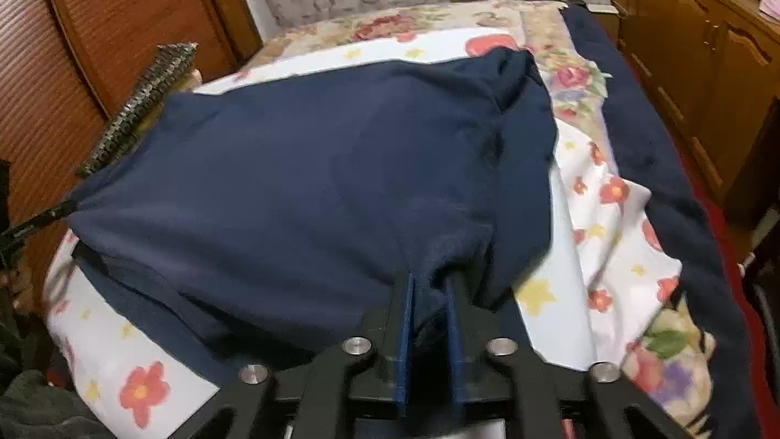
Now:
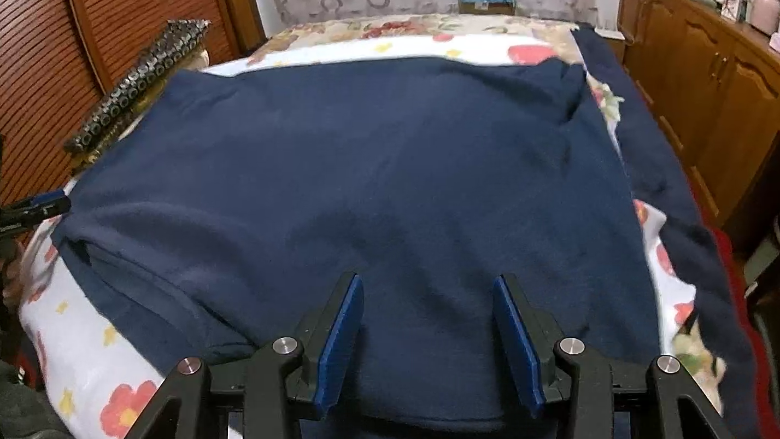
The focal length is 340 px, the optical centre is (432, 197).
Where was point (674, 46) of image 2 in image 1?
[666, 16]
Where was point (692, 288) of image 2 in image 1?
[677, 263]
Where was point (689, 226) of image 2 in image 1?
[678, 199]
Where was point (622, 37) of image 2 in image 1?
[616, 11]
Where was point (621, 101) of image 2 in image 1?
[608, 77]
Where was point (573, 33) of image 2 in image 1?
[562, 11]
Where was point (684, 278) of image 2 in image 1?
[670, 253]
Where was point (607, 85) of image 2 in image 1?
[594, 62]
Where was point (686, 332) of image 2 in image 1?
[672, 307]
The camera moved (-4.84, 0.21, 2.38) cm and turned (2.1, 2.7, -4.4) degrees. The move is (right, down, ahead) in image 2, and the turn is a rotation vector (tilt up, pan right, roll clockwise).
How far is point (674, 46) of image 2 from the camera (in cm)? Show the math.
In image 1: (666, 16)
Lens distortion: too large to triangulate
Estimated depth ~ 110.5 cm
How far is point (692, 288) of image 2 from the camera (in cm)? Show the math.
In image 1: (677, 263)
Lens distortion: too large to triangulate
Estimated depth ~ 36.0 cm
